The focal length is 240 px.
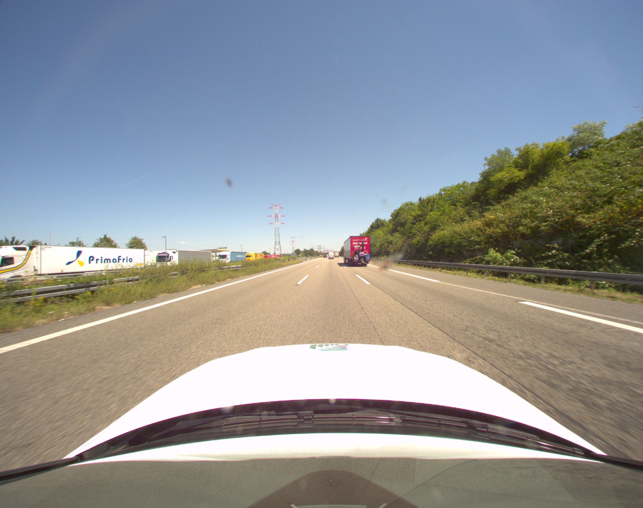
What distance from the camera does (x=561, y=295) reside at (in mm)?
8254

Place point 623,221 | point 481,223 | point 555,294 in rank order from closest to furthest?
1. point 555,294
2. point 623,221
3. point 481,223

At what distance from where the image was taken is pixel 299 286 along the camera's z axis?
38.7ft

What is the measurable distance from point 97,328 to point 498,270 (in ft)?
54.7

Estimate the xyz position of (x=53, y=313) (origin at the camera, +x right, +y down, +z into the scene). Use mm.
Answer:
(-7045, 1562, 6218)

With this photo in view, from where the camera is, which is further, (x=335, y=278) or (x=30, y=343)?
(x=335, y=278)

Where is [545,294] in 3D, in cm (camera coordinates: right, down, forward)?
(779, 146, 853)

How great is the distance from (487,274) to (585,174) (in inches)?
317

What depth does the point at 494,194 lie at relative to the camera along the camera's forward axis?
76.2ft

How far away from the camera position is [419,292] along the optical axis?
9303mm

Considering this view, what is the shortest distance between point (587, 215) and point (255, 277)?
19171 mm

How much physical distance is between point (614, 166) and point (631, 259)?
6.24 m

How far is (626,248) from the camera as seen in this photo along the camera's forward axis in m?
10.1

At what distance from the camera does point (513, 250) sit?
16296 mm

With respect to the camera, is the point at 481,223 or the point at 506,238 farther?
the point at 481,223

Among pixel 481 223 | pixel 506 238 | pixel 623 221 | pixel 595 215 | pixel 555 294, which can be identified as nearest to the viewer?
pixel 555 294

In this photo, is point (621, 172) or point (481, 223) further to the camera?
point (481, 223)

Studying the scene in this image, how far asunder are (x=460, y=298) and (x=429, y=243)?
2270cm

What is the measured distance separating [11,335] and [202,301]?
399cm

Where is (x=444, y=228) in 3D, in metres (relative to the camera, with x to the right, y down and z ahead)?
(13.74, -2.74, 27.85)

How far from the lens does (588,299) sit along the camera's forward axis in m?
7.51

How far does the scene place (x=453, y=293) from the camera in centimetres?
893

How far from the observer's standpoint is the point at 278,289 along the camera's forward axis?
36.2 ft
